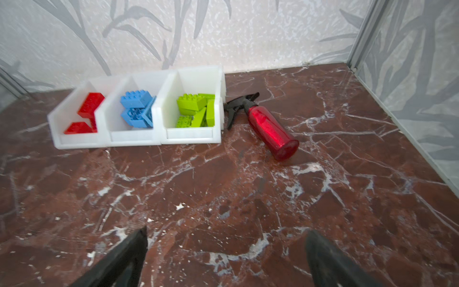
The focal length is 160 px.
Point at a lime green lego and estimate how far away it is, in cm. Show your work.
Position in the image: (188, 102)
Edge pixels: (177, 100), (206, 104)
Size in the image = sqrt((206 - 177)^2 + (104 - 100)^2) = 29 px
Actual size ≈ 6.7 cm
Distance = focal length * actual size / size in the image = 160 * 6.7 / 29 = 37.0 cm
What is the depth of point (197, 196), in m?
0.27
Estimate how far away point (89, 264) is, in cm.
23.1
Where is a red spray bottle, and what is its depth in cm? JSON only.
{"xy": [281, 142], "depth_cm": 26.2}
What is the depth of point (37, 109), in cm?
52.5
